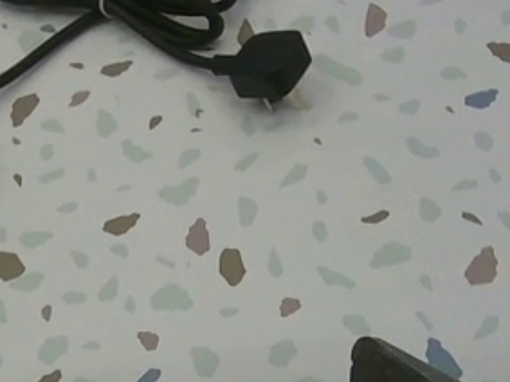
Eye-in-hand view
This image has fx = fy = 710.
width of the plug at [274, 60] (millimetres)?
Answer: roughly 40 millimetres
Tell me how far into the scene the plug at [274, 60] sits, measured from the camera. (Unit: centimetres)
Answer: roughly 35.2 centimetres
